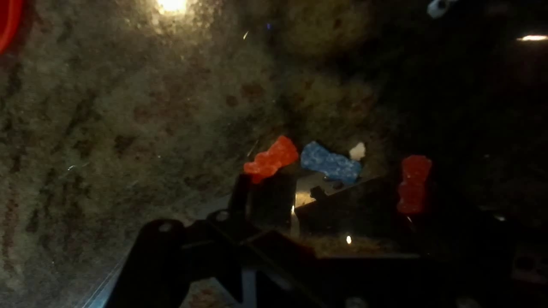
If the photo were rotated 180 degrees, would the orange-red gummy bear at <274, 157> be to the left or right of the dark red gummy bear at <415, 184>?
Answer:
right
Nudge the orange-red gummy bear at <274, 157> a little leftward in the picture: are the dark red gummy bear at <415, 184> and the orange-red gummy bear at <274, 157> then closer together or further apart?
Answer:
further apart
